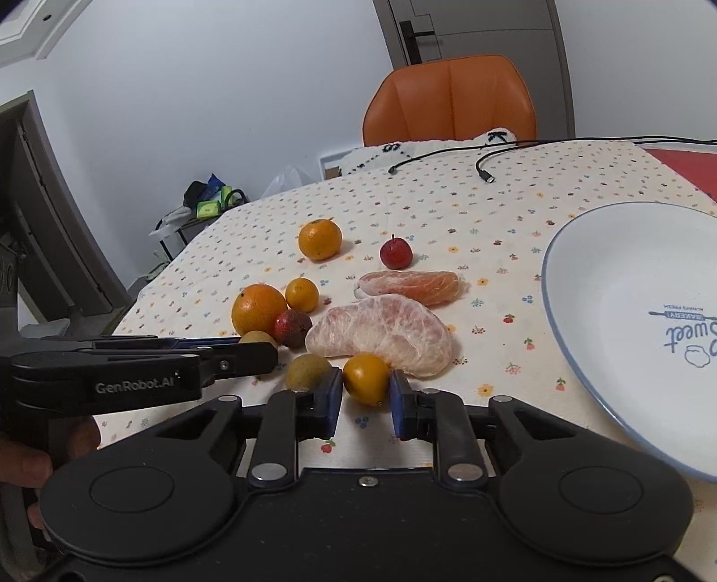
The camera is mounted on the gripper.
Of the spot at pixel (96, 304) and the spot at pixel (561, 65), which one is farther from the camera?
Answer:
The spot at pixel (96, 304)
Tell me the distance between the camera and the spot at pixel (283, 506). No need to be exact.
Answer:
0.05 m
How far does the camera sit from the spot at pixel (313, 111)? No need to be exact.
Answer:
1.52 m
